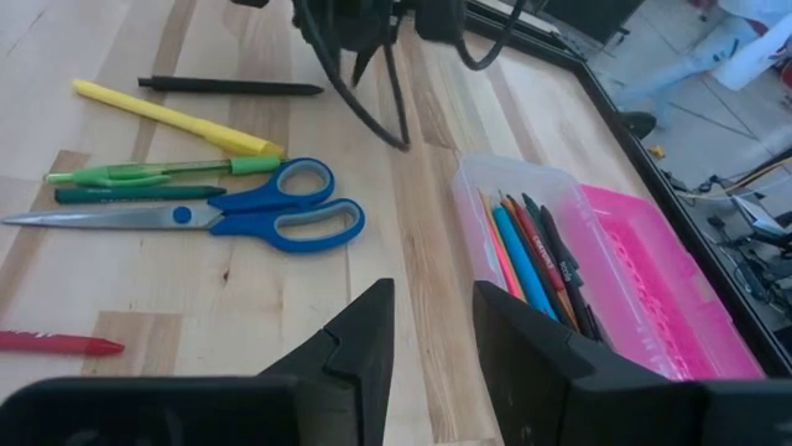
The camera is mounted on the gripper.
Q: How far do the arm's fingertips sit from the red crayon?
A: Something like 183 millimeters.
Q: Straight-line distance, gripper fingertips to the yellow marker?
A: 251 millimeters away.
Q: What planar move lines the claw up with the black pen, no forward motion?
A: Slide 144 millimeters to the left and 47 millimeters up.
